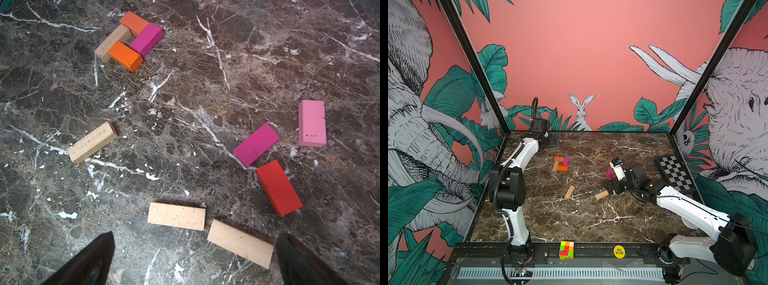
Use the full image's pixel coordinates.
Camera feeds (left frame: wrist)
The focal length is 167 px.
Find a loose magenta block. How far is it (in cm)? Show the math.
Location: (256, 144)
Opposite edges: (238, 160), (273, 129)
Apparent span = √((273 - 238)² + (160 - 129)²) = 47 px
Actual span ≈ 6.3 cm
Distance from the camera = focal length × actual span / apparent span = 167 × 6.3 / 47 = 22.4 cm
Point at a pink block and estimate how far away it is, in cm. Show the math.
Location: (312, 123)
Opposite edges: (312, 100), (312, 146)
Apparent span = 146 - 100 = 46 px
Actual span ≈ 6.3 cm
Distance from the camera = focal length × actual span / apparent span = 167 × 6.3 / 46 = 22.9 cm
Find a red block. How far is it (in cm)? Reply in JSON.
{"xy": [278, 187], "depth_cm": 21.3}
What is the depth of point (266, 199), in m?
0.224
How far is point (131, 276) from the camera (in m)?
0.217
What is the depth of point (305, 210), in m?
0.215
